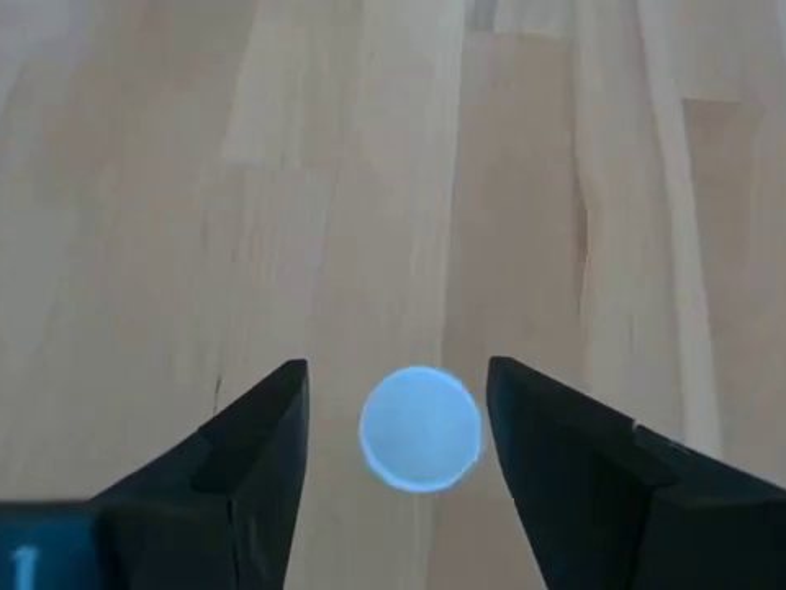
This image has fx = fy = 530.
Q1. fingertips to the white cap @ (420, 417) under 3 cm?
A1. yes

